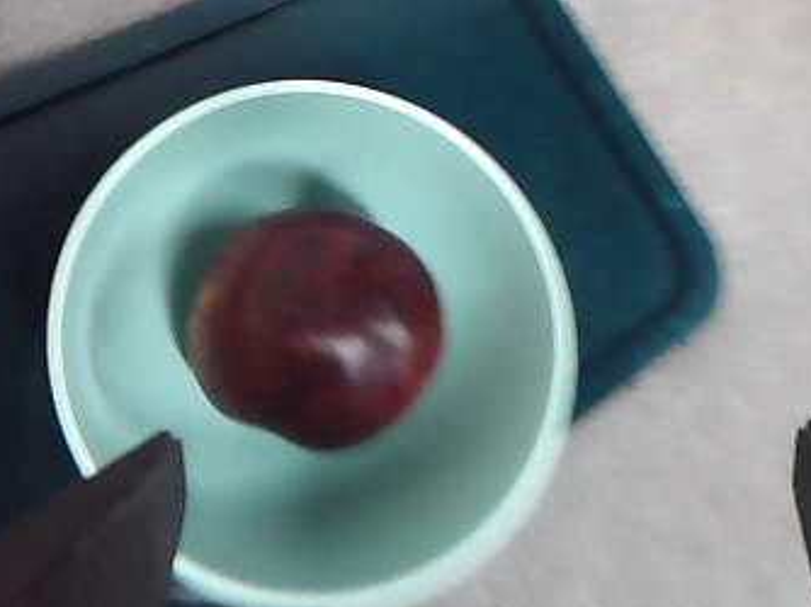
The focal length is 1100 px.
### Which way to the plum at (319, 328) from the tool tip, left or right?
left

### what's the forward distance to the plum at (319, 328) from the fingertips along the gripper's pointing direction
~0.126 m

